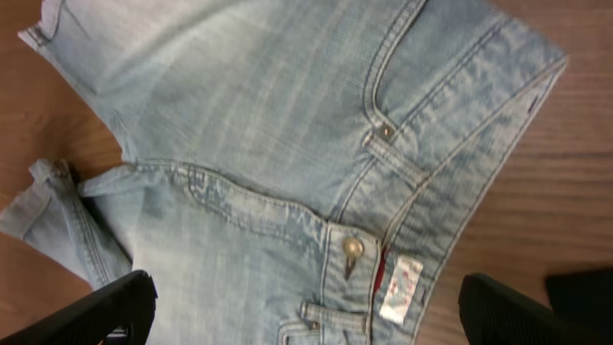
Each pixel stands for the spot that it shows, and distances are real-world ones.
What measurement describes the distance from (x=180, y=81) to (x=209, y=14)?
71 millimetres

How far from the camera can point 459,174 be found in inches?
8.82

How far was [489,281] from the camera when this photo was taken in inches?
3.29

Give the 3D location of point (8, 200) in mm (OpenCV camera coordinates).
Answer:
(-431, 41, 468)

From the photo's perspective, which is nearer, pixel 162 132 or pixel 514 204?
pixel 514 204

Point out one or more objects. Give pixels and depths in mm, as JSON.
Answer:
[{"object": "waistband button", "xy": [354, 248], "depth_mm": 258}]

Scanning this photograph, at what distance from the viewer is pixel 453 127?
224 millimetres

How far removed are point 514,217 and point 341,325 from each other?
0.153 meters

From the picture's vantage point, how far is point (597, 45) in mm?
190

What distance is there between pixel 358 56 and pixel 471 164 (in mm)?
114

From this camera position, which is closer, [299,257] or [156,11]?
[299,257]

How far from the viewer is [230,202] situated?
30.4 centimetres

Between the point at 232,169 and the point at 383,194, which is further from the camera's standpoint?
the point at 232,169

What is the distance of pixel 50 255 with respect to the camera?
42.1cm

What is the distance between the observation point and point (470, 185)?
22.1cm

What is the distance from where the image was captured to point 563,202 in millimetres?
200

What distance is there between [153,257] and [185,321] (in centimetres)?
7.3

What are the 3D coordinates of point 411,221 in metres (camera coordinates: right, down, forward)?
(0.077, 0.036, 0.239)
